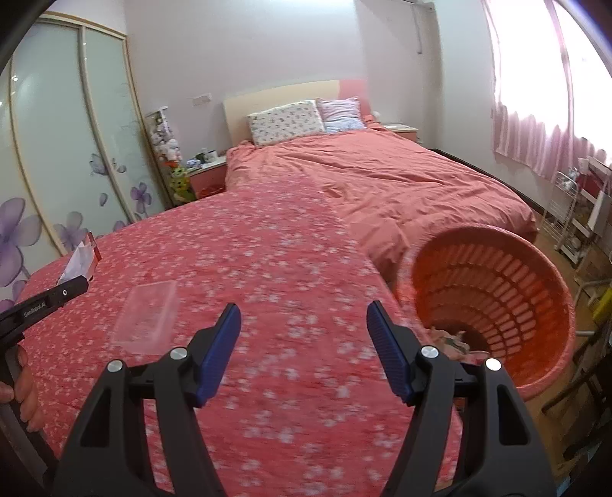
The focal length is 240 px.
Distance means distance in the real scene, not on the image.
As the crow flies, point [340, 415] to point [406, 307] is 0.4 feet.
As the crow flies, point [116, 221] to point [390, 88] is 10.0 feet.
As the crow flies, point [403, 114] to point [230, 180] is 7.4 feet.
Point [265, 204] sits 1.4 feet from the camera.
